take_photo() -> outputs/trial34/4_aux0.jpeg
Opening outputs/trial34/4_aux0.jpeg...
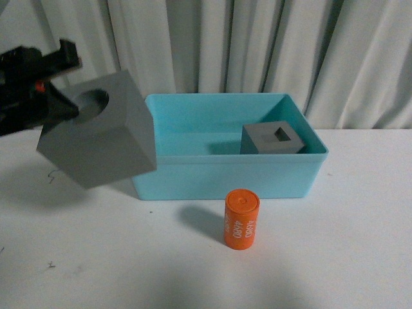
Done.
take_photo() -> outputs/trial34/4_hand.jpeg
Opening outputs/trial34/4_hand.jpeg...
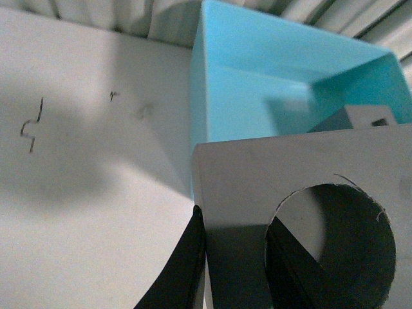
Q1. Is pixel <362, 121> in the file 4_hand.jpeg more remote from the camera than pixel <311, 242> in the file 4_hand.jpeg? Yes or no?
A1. Yes.

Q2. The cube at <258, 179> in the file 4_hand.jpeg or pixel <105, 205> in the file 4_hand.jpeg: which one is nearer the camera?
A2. The cube at <258, 179> in the file 4_hand.jpeg.

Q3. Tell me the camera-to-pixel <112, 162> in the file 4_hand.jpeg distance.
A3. 30.5 cm.

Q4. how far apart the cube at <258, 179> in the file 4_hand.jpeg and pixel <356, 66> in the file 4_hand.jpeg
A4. 42.4 cm.

